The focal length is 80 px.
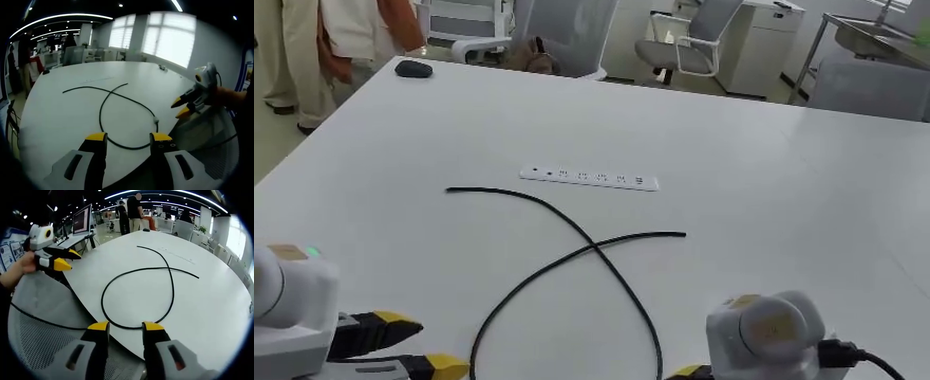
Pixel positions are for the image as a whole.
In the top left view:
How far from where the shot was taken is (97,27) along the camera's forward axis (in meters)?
3.696

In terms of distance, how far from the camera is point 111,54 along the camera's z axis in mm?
2928

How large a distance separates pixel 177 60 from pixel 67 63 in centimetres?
255.8

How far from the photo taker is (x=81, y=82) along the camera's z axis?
526mm

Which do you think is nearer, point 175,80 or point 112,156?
point 112,156

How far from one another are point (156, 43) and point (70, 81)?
100.74 inches

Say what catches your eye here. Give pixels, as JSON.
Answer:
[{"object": "small pale cable gland", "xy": [156, 119]}]

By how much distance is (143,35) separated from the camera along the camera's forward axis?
87.59 inches

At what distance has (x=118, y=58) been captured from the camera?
9.913 ft

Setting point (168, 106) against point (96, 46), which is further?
point (96, 46)

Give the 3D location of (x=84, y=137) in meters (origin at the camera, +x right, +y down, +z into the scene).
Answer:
(-0.146, 0.141, 0.228)

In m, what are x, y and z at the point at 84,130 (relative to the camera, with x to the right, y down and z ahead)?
(-0.156, 0.124, 0.250)

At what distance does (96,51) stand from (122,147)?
9.835 feet

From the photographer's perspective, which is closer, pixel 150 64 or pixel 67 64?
pixel 67 64

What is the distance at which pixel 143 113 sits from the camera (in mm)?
386

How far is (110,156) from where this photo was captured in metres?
0.197

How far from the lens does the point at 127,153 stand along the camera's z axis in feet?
0.712

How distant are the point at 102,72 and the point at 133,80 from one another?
315mm
